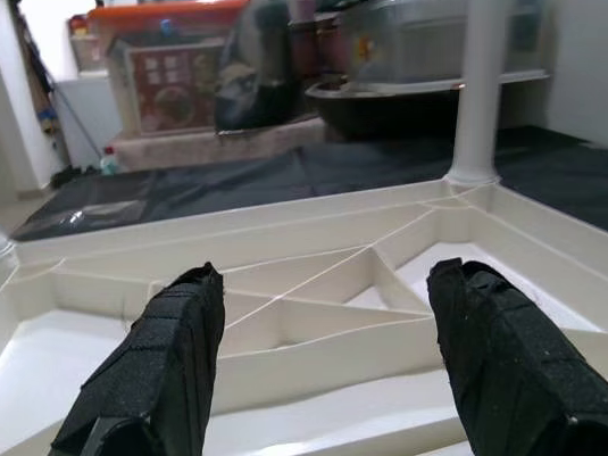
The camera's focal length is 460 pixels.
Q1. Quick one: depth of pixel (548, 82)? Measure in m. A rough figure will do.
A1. 0.80

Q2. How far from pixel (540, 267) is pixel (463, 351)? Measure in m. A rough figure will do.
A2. 0.28

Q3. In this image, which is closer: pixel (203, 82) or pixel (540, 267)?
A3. pixel (540, 267)

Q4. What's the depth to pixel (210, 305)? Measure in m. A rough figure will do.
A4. 0.10

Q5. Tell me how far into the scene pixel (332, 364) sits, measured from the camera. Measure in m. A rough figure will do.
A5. 0.24

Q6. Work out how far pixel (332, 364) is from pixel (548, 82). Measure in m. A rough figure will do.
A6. 0.76

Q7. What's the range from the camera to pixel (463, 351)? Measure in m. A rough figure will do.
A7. 0.09

